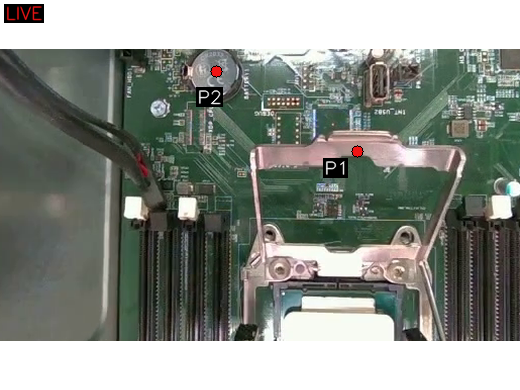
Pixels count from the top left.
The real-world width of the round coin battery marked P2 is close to 2 centimeters.
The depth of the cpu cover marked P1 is 11 centimeters.
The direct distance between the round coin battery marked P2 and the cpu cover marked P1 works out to 8 centimeters.
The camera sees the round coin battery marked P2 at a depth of 16 centimeters.
